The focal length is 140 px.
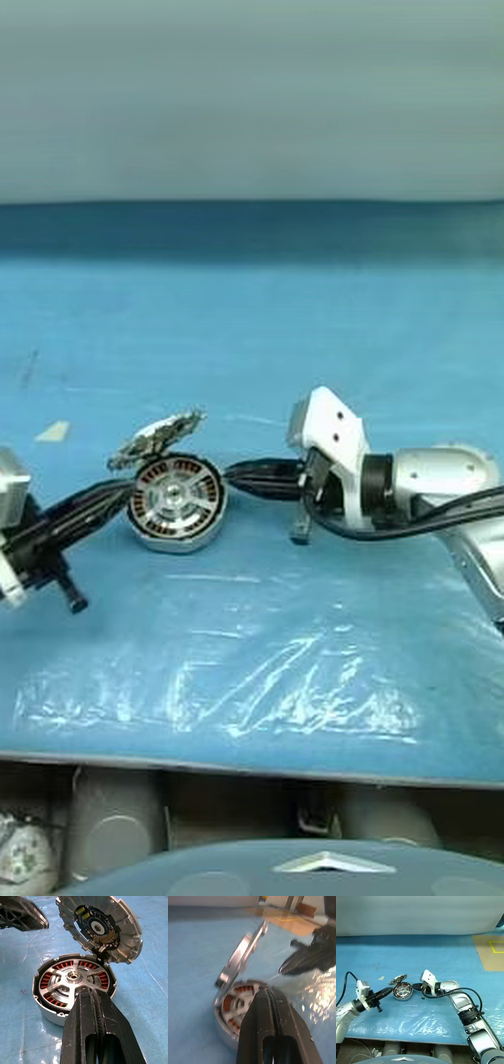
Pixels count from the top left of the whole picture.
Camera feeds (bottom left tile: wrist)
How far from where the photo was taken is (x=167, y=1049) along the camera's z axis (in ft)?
0.46

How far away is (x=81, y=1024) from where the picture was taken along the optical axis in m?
0.06

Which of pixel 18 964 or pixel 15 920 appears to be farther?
pixel 18 964

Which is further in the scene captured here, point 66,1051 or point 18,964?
point 18,964

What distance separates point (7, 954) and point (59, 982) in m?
0.16

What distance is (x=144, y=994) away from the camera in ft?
0.60

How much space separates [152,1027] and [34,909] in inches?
6.74

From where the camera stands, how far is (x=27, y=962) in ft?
0.75

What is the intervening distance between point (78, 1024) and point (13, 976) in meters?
0.18

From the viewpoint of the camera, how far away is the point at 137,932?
10.8cm

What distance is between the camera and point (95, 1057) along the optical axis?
64 millimetres

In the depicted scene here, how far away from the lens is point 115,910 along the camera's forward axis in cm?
10.4

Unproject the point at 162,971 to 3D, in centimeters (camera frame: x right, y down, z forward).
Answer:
(11.7, -1.2, 21.4)

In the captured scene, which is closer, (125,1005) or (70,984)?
(70,984)

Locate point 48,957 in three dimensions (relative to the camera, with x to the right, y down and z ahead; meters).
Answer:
(-0.062, -0.040, 0.238)

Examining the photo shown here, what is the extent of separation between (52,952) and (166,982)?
18.5cm

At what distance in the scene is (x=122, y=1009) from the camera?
0.551ft
